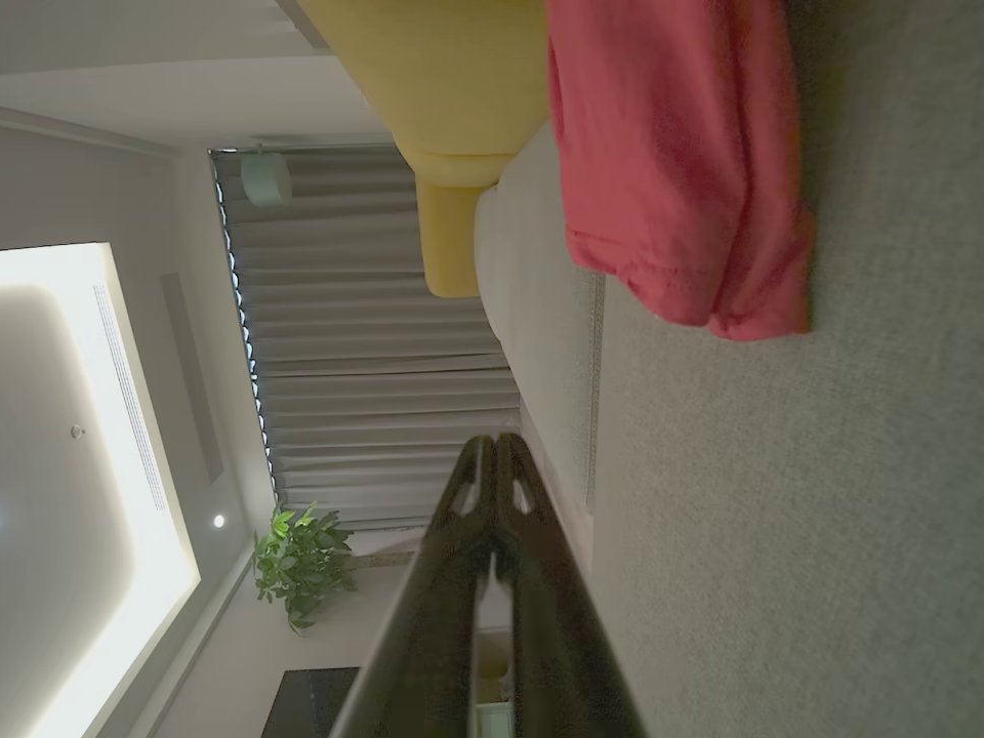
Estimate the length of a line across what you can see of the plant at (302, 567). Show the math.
Real size ≈ 56.9 cm
Opposite edges: (258, 570), (343, 565)
Apparent size = sqrt((343 - 258)^2 + (570 - 565)^2) = 85 px
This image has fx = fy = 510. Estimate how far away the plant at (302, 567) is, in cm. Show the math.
Depth = focal length * real size / apparent size = 510 * 56.9 / 85 = 341.4 cm
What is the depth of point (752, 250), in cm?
15.3
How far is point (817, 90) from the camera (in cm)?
14.3
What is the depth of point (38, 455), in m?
2.416
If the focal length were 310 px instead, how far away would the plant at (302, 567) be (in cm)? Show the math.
Depth = focal length * real size / apparent size = 310 * 56.9 / 85 = 207.5 cm
